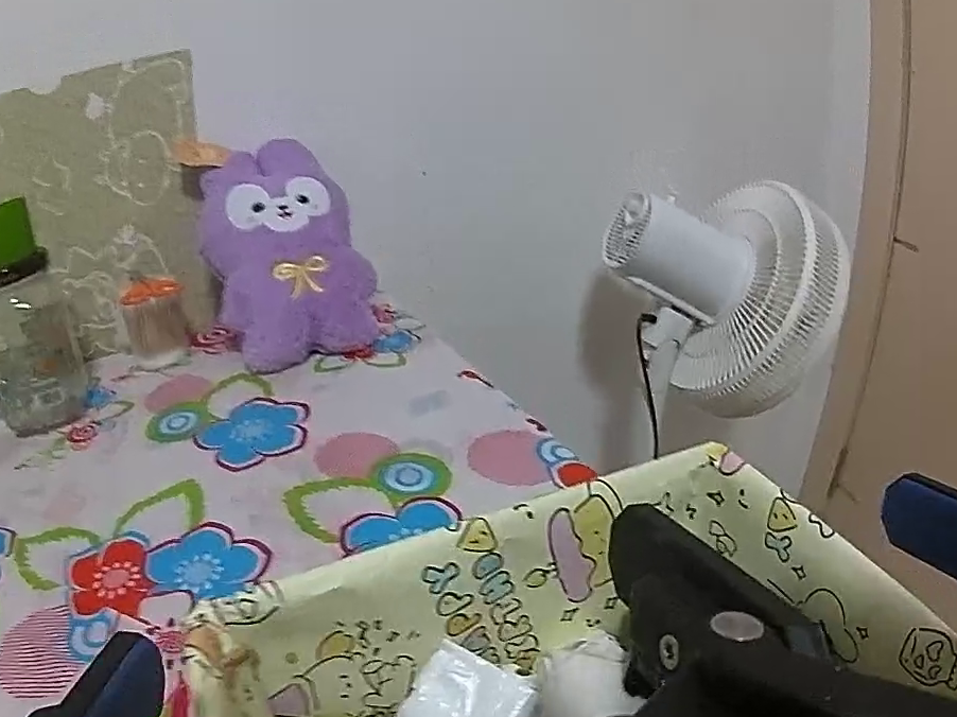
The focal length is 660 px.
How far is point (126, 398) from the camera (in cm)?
51.1
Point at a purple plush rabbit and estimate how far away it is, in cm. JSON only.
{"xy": [272, 224], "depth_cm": 51.2}
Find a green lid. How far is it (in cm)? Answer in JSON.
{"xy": [0, 229], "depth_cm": 39.8}
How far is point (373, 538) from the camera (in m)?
0.346
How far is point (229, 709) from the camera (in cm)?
15.0
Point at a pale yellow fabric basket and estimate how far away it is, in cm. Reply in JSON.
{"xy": [301, 669], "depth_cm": 19.0}
